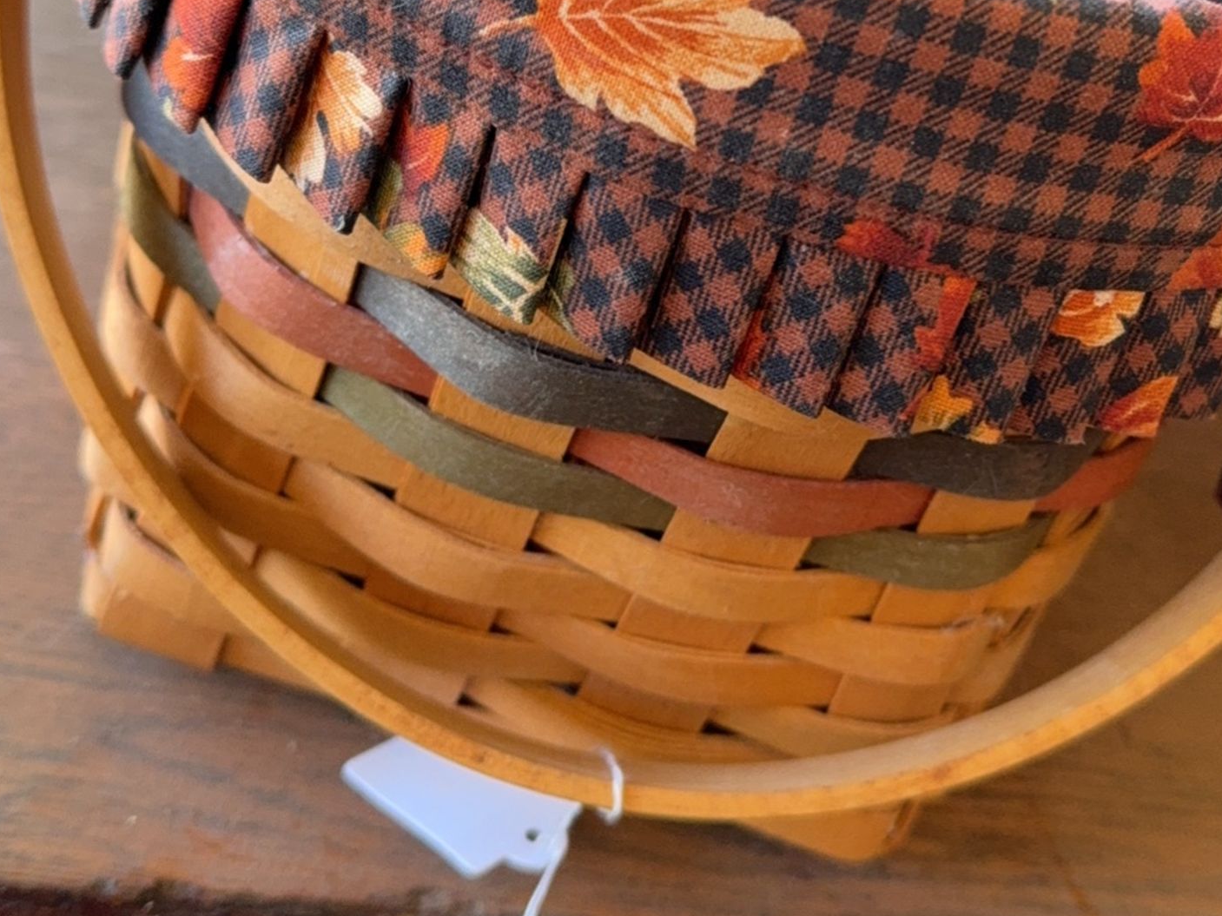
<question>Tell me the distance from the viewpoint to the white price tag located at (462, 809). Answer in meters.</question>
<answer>The camera is 0.42 m from the white price tag located at (462, 809).</answer>
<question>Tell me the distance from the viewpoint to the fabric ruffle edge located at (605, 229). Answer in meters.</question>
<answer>The camera is 0.33 m from the fabric ruffle edge located at (605, 229).</answer>
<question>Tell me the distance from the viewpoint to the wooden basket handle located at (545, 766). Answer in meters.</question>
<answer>The camera is 0.39 m from the wooden basket handle located at (545, 766).</answer>
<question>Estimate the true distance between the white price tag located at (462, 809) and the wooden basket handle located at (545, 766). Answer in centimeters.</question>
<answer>My estimate is 4 cm.</answer>
